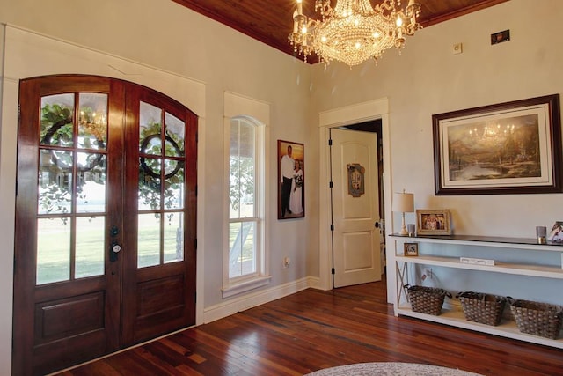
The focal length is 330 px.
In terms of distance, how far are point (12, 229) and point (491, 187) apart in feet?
14.4

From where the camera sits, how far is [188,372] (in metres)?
2.61

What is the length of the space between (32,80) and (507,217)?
4.53 m

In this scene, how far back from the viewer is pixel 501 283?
3482 millimetres

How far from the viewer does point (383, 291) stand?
4.76 metres

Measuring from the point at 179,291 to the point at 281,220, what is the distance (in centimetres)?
173

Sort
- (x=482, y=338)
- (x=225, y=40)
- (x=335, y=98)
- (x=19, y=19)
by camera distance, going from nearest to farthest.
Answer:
(x=19, y=19) → (x=482, y=338) → (x=225, y=40) → (x=335, y=98)

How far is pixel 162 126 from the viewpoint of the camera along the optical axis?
330 centimetres

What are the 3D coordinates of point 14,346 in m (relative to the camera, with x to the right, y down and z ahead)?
(-1.96, 1.16, 2.41)

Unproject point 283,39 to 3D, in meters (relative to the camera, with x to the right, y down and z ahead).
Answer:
(0.03, -2.04, 4.52)

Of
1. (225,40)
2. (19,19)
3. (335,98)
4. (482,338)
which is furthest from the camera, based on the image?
(335,98)

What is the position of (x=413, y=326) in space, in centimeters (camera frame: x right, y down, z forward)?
(140, 147, 349)

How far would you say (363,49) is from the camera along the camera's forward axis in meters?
2.65

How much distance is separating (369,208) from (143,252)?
3.59 metres

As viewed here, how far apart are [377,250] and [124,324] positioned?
3.88 m

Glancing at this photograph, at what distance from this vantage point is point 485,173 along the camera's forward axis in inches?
142

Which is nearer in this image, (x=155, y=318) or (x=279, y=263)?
(x=155, y=318)

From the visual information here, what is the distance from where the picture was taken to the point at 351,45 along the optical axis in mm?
2604

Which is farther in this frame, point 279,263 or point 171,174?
point 279,263

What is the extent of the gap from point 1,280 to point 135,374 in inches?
47.3

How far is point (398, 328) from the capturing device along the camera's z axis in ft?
11.2

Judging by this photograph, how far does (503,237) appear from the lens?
3424mm
